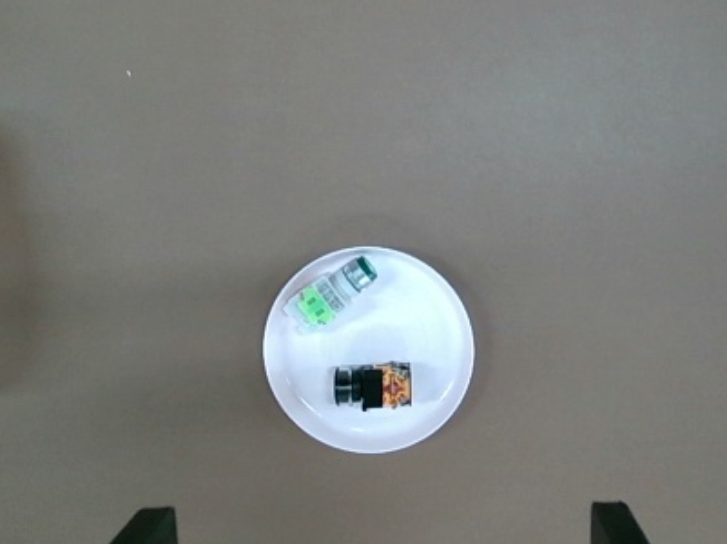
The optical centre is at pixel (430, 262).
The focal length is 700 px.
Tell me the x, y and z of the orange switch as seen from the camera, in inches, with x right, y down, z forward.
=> (-1.9, 4.2, 23.7)
